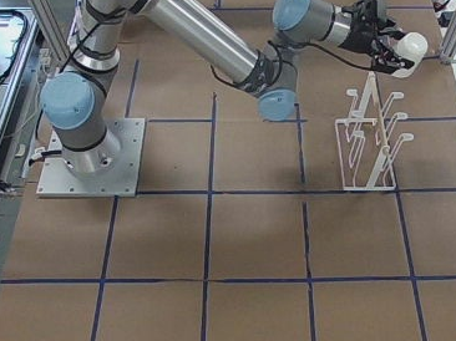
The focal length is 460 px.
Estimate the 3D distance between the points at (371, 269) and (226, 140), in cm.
52.1
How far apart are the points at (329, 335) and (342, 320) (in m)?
0.043
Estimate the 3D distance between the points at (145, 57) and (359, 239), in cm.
86.7
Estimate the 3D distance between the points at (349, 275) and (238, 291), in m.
0.259
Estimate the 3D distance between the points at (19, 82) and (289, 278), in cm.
191.8
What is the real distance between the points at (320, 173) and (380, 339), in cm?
44.3
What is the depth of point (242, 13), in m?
1.530
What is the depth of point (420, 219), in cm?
113.5
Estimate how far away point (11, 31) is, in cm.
246.4
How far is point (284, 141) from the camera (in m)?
1.262
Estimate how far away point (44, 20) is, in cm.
126.5
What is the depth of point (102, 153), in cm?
116.4
